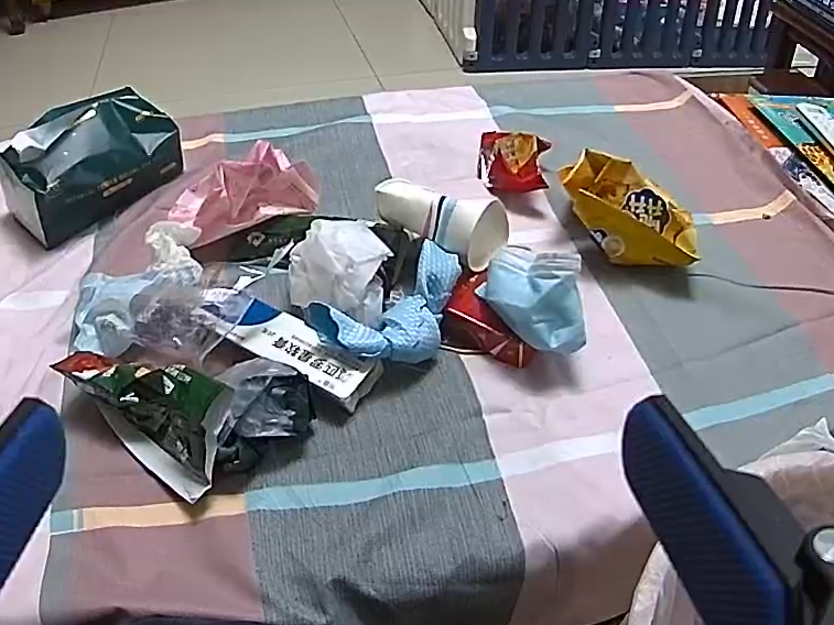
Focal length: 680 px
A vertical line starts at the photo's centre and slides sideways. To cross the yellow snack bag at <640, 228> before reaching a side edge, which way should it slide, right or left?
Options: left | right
right
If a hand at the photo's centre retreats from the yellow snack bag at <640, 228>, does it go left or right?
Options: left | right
left
